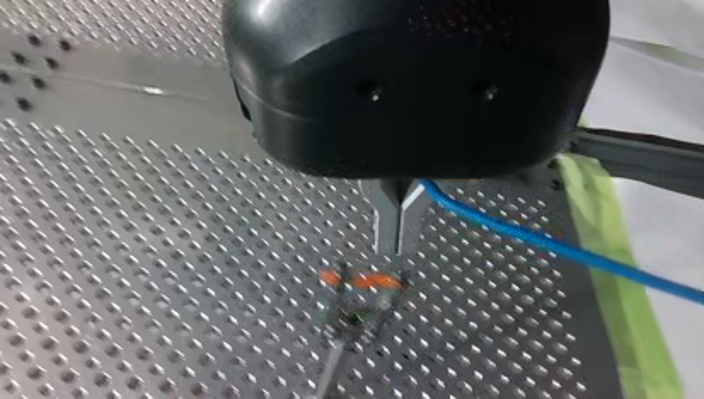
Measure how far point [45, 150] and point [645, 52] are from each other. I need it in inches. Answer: 28.7 in
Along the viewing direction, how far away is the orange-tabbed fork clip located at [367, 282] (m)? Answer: 0.404 m
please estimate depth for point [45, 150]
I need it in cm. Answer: 43.4 cm
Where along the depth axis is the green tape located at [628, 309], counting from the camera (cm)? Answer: 43.1 cm
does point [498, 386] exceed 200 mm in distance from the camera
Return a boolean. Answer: True
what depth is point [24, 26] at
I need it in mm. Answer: 530 mm
